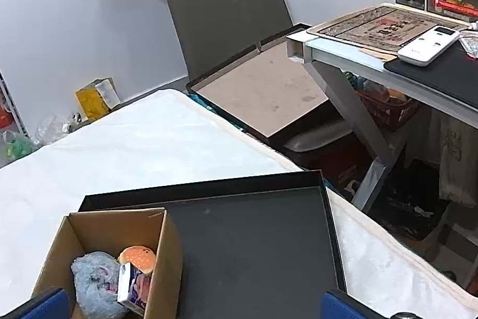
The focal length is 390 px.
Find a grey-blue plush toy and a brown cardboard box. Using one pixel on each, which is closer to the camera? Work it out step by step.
Grey-blue plush toy: pixel (97, 271), depth: about 46.2 cm
Brown cardboard box: pixel (108, 230), depth: about 51.9 cm
Compare the depths: 46.2 < 51.9
Closer to the camera: grey-blue plush toy
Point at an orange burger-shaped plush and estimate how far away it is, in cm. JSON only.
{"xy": [137, 252], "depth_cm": 51.6}
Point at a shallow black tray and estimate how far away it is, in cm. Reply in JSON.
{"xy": [260, 247], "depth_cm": 52.8}
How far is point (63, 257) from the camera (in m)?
0.491
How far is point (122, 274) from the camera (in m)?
0.443
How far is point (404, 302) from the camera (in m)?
0.408
